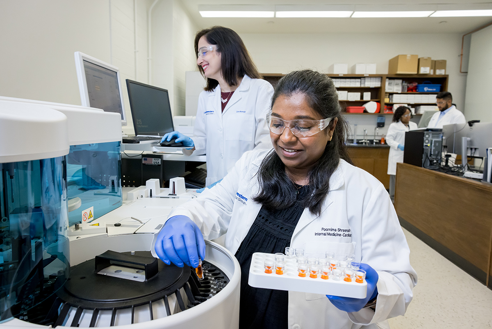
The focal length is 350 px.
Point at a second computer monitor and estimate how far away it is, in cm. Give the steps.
Location: (149, 109)
Endpoints: (135, 81), (162, 135)
Apparent span = sqrt((162 - 135)^2 + (135 - 81)^2) = 60 px
Real span ≈ 38.1 cm
Depth = focal length * real span / apparent span = 350 * 38.1 / 60 = 222.2 cm
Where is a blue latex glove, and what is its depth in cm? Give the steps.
Location: (180, 242)
Endpoints: (168, 219), (194, 267)
Apparent span = sqrt((194 - 168)^2 + (267 - 219)^2) = 55 px
Real span ≈ 14.7 cm
Depth = focal length * real span / apparent span = 350 * 14.7 / 55 = 93.5 cm
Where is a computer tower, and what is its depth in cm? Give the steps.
Location: (423, 148)
Endpoints: (405, 145), (440, 151)
Apparent span = sqrt((440 - 405)^2 + (151 - 145)^2) = 36 px
Real span ≈ 34.6 cm
Depth = focal length * real span / apparent span = 350 * 34.6 / 36 = 336.4 cm
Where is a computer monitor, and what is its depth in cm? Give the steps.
Location: (99, 84)
Endpoints: (76, 51), (126, 124)
Apparent span = sqrt((126 - 76)^2 + (124 - 51)^2) = 88 px
Real span ≈ 40.9 cm
Depth = focal length * real span / apparent span = 350 * 40.9 / 88 = 162.7 cm
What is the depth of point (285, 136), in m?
1.113
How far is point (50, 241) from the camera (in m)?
0.806
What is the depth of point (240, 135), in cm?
205.7
